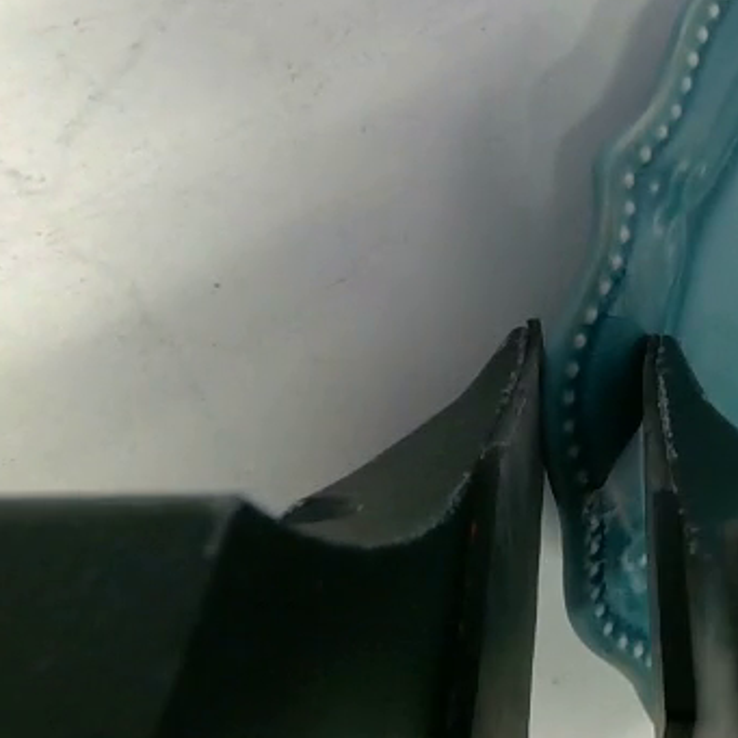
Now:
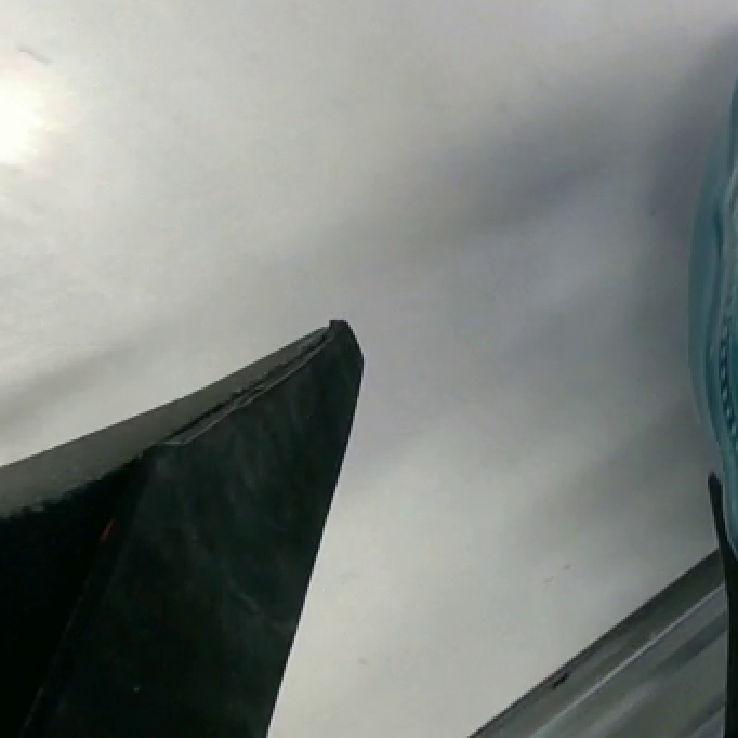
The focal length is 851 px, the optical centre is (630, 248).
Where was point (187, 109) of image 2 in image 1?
out of view
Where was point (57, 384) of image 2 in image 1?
out of view
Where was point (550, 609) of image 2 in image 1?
out of view
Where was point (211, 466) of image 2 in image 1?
on the gripper
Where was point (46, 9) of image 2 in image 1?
out of view
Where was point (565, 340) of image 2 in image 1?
out of view
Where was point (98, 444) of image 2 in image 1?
on the gripper
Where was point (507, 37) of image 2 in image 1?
out of view
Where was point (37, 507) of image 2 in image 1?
on the gripper
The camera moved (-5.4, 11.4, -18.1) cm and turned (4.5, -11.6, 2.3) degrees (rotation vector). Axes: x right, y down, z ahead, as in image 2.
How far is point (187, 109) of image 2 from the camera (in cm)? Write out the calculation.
In image 1: out of view, so can't triangulate
Depth by eye: about 24.6 cm
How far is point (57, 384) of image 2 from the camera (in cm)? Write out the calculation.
In image 1: out of view, so can't triangulate
Depth by eye: about 23.7 cm
